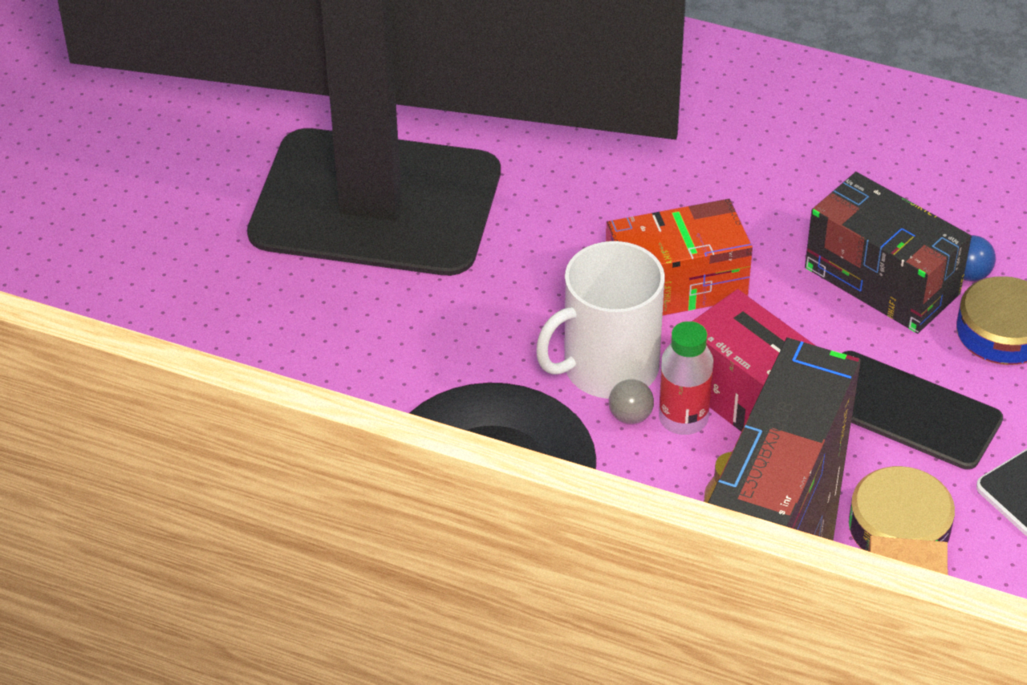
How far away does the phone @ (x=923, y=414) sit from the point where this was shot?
2.00 meters.

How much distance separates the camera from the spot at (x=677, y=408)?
1.97 meters.

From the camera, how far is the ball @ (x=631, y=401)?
1.97 meters.

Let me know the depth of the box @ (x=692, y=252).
2.05 meters.

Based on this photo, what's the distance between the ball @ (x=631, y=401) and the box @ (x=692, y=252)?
0.16 meters.

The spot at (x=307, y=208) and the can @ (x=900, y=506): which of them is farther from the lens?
The spot at (x=307, y=208).

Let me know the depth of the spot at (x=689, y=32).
2.37 meters.

